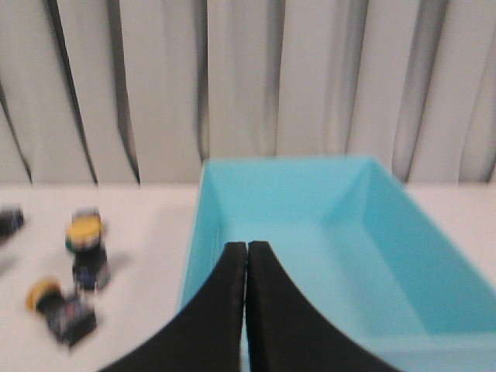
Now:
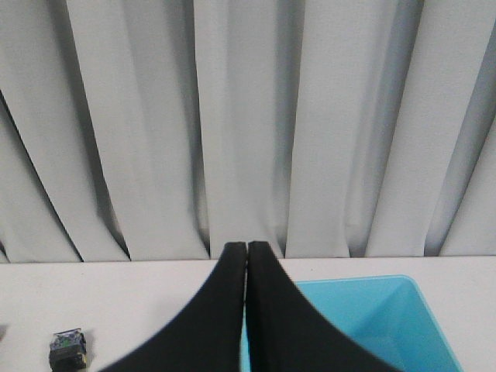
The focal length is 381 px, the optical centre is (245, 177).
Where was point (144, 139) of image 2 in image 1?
[162, 51]
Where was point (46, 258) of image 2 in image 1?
[66, 179]
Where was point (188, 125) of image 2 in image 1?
[197, 45]
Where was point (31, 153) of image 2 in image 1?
[70, 63]
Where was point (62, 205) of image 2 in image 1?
[88, 118]
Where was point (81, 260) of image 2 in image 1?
[95, 180]
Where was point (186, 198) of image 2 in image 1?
[192, 116]
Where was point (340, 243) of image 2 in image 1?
hidden
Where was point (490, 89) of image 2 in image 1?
[433, 21]
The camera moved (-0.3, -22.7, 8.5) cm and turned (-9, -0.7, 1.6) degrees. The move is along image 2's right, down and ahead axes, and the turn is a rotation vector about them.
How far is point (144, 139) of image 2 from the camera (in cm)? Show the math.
Same point in image 1: (162, 51)
Lens distortion: small
With the camera's turn undone = (162, 51) rotated by (9, 0.7, -1.6) degrees = (157, -17)
Shift in y = -17 - 139 = -156 px
Pixels from centre = -17 - 177 = -194 px
Depth = (focal length · move down - pixels from centre · move ahead) / shift = (381 · (-22.7) - (-194) · 8.5) / (-156) = (-8648.7 - (-1649)) / (-156) = -6999.7 / (-156) = 44.9 cm
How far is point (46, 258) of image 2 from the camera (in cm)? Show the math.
Same point in image 1: (66, 179)
Lens distortion: small
With the camera's turn undone = (66, 179) rotated by (9, 0.7, -1.6) degrees = (69, 124)
Shift in y = 124 - 258 = -134 px
Pixels from centre = 124 - 177 = -53 px
Depth = (focal length · move down - pixels from centre · move ahead) / shift = (381 · (-22.7) - (-53) · 8.5) / (-134) = (-8648.7 - (-450.5)) / (-134) = -8198.2 / (-134) = 61.2 cm
